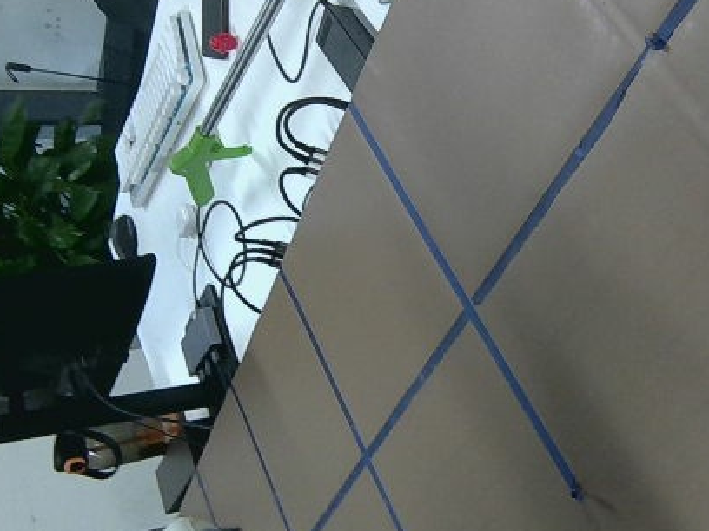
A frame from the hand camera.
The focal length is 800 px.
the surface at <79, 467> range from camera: 139 centimetres
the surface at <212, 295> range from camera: 125 centimetres
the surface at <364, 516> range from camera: 81 centimetres
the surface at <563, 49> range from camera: 50 centimetres
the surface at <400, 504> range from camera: 74 centimetres
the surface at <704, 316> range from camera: 44 centimetres
